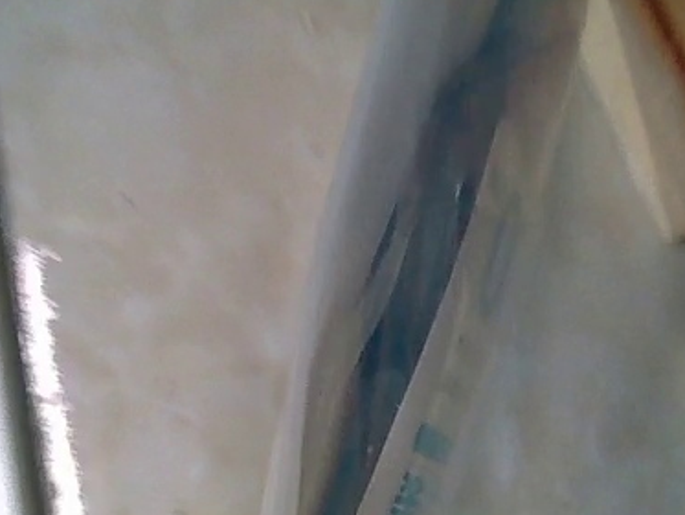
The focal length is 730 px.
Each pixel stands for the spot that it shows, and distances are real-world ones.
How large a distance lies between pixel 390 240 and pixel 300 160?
32mm

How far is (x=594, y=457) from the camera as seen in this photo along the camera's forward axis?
178 mm

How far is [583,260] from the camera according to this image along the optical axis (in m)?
0.192

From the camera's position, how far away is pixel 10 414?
171 mm

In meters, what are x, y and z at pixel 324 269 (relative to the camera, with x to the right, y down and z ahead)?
(-0.005, 0.003, 0.187)

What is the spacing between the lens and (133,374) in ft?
0.578

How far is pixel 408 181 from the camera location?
19.4cm

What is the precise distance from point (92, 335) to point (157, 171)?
0.046 m

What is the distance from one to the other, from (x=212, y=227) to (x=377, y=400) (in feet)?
0.202

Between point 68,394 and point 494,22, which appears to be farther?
point 494,22

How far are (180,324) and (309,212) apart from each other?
0.044m

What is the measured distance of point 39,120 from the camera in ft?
0.638

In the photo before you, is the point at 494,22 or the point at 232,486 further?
the point at 494,22

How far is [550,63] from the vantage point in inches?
8.19

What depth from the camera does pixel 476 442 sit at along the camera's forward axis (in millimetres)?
177

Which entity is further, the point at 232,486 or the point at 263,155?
the point at 263,155

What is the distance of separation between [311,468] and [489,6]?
5.30 inches

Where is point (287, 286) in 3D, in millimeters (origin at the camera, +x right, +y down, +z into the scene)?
(-14, 8, 185)

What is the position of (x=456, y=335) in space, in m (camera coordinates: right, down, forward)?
(0.029, 0.020, 0.184)

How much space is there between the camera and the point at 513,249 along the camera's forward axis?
0.629 ft

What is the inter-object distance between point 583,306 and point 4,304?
0.148 metres
